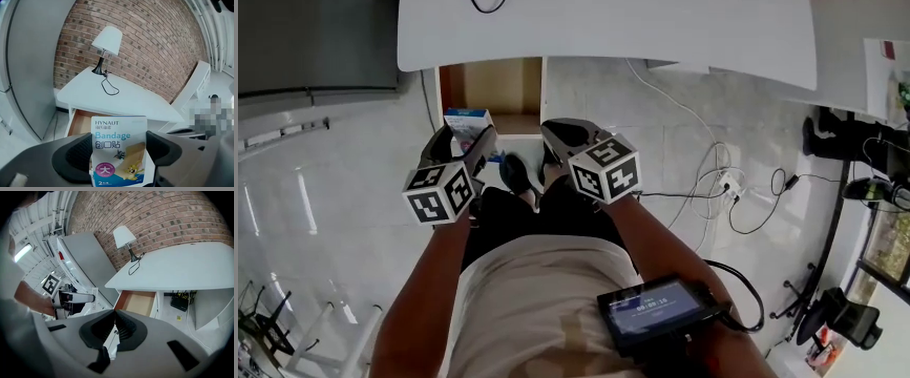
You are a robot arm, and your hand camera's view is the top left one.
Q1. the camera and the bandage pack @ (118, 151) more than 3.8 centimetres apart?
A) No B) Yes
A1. B

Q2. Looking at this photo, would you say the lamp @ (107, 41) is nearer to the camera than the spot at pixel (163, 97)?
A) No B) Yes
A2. B

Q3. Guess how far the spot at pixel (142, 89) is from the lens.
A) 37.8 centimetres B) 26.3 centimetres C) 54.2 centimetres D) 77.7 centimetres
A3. D

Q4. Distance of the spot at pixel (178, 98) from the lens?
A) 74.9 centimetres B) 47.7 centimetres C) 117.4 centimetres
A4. C

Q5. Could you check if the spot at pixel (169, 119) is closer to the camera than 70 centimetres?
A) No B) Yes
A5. B

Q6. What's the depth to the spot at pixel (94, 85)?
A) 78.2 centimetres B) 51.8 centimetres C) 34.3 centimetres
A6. C

